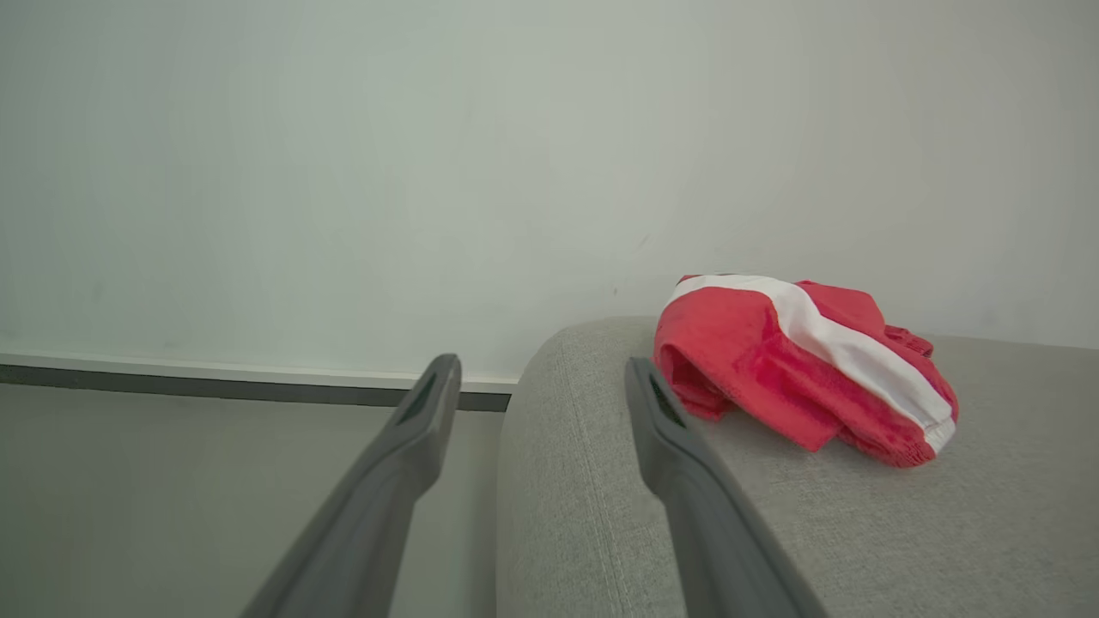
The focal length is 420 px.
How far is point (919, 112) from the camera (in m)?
0.547
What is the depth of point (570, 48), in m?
0.485
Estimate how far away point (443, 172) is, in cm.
54.7
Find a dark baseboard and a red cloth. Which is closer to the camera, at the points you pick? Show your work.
Dark baseboard: pixel (337, 396), depth ~ 70.9 cm
Red cloth: pixel (784, 348), depth ~ 25.4 cm
Comparison: 25.4 < 70.9
Closer: red cloth
